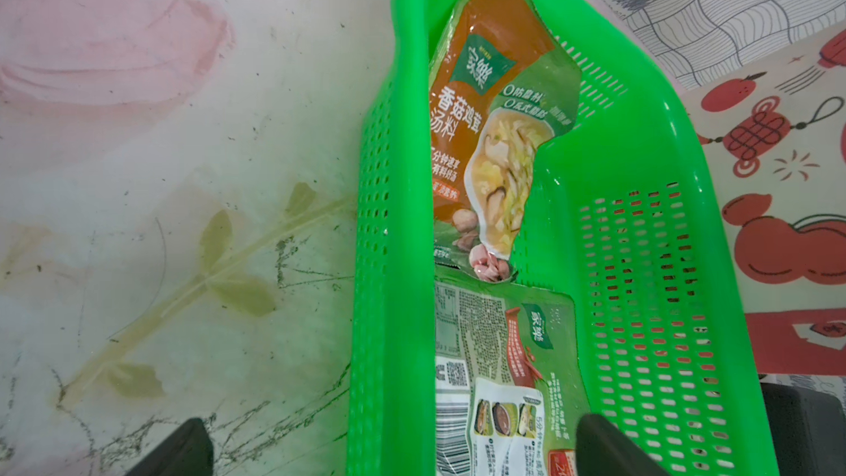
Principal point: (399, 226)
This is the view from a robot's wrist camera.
**Give the coordinates of the packet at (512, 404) relative to where the fingertips meet when the gripper is closed, in centimeters, camera axes x forward, y right, z up.**
(12.5, 6.8, -4.8)

